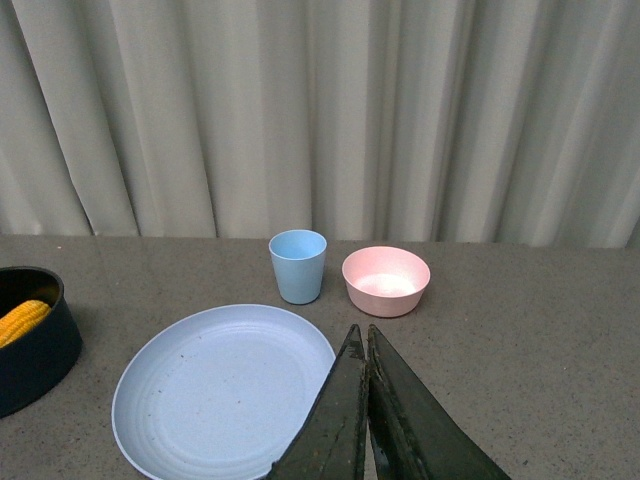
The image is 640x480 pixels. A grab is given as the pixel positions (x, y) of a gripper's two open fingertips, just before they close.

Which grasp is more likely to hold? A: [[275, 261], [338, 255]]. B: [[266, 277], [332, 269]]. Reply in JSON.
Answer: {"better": "B", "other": "misses"}

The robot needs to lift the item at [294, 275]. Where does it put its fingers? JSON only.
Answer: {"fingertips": [[265, 276], [332, 272]]}

